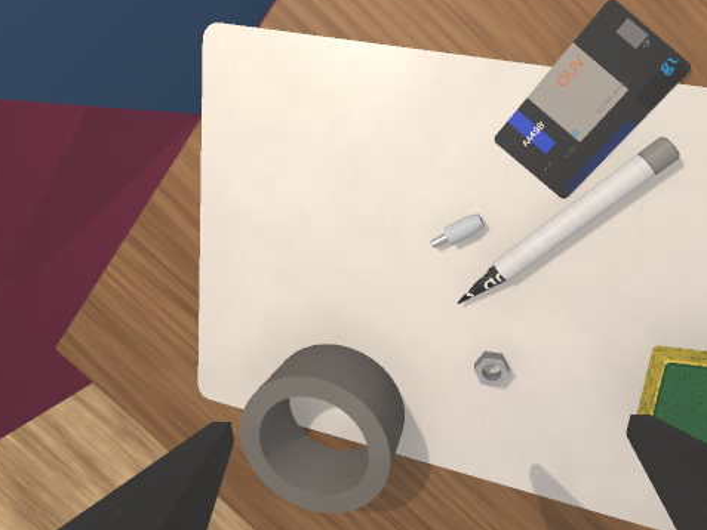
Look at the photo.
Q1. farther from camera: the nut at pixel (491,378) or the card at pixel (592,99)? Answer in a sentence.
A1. It would be the nut.

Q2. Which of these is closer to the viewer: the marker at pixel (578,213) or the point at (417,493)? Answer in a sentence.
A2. The marker at pixel (578,213) sits closer.

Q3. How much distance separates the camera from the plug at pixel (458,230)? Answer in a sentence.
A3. Its depth is about 265 millimetres.

